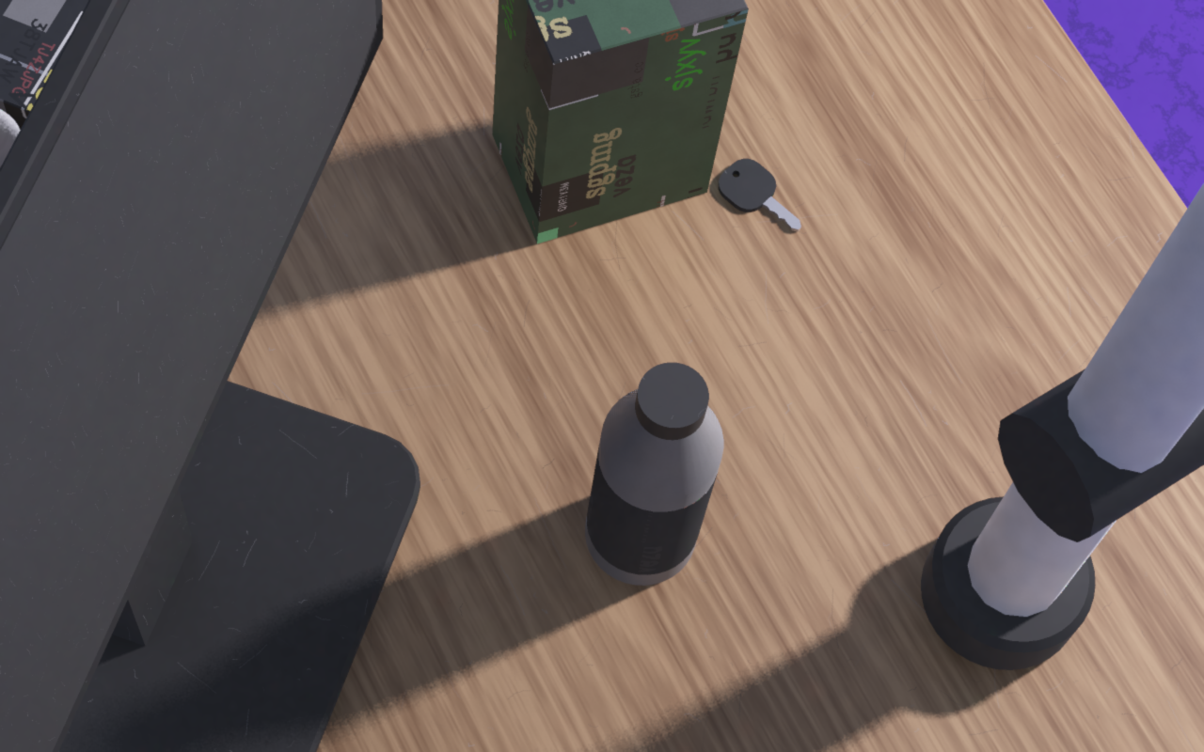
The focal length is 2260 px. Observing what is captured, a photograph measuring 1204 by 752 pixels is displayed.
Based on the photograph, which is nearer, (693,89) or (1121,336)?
(1121,336)

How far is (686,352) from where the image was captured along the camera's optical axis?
3.698ft

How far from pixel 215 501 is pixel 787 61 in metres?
0.387

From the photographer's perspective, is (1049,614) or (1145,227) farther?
(1145,227)

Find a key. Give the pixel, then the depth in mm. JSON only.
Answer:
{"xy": [753, 191], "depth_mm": 1164}

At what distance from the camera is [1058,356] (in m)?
1.141

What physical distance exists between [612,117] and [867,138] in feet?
0.613

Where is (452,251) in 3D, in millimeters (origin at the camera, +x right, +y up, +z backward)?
(-75, 63, -1142)

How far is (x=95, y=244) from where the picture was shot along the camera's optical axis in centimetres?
74.0

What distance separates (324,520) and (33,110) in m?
0.428

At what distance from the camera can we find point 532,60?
3.378 ft

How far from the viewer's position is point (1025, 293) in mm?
1154

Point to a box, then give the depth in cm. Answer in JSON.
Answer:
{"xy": [610, 103], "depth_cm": 104.4}

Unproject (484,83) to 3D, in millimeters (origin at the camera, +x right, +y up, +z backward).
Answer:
(-61, 154, -1185)

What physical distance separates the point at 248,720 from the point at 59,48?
356mm

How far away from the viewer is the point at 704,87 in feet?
3.490

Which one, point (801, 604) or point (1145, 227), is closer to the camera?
point (801, 604)

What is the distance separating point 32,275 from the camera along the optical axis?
27.16 inches

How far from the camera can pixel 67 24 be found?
3.732ft
